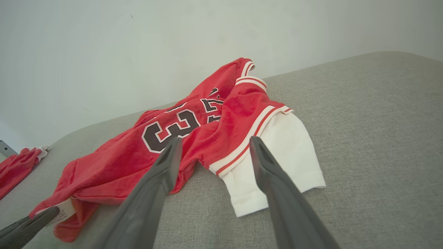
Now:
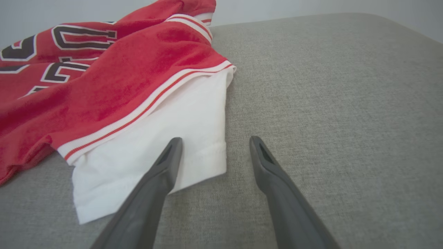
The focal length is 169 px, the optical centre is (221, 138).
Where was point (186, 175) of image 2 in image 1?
hidden
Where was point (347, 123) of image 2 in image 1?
[380, 149]
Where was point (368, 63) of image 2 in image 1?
[392, 99]
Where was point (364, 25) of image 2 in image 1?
[386, 65]
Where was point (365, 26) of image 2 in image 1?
[386, 66]
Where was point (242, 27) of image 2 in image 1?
[279, 81]
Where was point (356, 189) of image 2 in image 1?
[394, 196]
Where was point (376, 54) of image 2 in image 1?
[398, 90]
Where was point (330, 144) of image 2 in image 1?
[369, 165]
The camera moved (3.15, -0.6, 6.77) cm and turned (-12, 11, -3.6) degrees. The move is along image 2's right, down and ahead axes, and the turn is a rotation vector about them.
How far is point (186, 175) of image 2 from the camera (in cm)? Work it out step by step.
Match in image 1: hidden, so can't triangulate
Estimated depth ≈ 10.6 cm
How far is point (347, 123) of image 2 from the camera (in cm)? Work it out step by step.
Match in image 1: (380, 149)
Lens distortion: too large to triangulate
Estimated depth ≈ 12.8 cm
